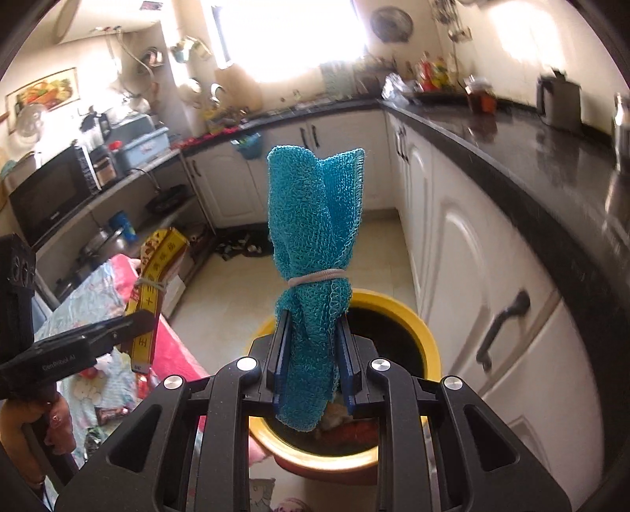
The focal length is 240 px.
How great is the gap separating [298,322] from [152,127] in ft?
5.86

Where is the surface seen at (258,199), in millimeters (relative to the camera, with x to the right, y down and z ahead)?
(-344, -377, 1490)

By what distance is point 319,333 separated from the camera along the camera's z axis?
0.11 m

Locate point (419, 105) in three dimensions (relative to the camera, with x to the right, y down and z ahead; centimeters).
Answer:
(31.7, -45.4, 56.0)

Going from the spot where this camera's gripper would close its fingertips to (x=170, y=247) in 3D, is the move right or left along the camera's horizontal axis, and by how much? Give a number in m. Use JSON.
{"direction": "left", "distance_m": 0.126}

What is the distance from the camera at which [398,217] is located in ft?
4.61

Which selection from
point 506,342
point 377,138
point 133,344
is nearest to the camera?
point 133,344

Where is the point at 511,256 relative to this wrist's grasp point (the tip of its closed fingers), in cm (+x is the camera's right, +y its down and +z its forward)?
(18.1, -3.8, 3.7)

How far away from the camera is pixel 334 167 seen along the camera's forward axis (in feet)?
0.43

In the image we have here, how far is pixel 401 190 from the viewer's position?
1007 mm

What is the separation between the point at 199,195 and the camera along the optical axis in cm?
151.5

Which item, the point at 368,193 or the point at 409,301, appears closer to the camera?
the point at 409,301

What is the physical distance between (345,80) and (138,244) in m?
1.67

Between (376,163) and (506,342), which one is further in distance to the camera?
(376,163)

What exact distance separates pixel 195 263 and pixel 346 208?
60.17 inches

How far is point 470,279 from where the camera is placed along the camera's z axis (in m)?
0.28

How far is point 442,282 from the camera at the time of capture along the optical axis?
1.458ft

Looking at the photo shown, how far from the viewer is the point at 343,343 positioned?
0.302 feet

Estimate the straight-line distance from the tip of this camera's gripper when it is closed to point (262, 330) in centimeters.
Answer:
25.3

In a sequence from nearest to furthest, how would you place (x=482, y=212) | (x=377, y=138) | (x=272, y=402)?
(x=272, y=402) → (x=482, y=212) → (x=377, y=138)

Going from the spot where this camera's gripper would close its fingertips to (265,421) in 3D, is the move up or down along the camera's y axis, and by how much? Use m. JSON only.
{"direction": "down", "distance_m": 0.172}

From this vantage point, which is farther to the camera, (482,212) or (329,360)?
(482,212)

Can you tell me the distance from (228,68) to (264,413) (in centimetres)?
209.0

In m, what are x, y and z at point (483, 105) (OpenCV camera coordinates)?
(0.413, -0.371, 0.385)

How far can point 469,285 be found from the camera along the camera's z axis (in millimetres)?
288

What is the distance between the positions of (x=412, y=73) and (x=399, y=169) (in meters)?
0.88

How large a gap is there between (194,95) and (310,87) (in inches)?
35.36
